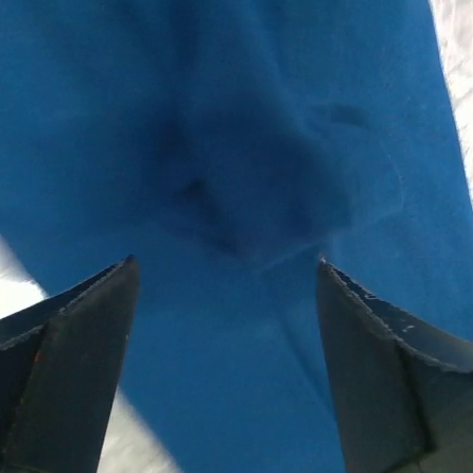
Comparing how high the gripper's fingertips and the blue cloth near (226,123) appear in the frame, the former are lower.
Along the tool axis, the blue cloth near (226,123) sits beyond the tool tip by 0.072 m.
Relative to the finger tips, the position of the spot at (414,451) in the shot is lower.
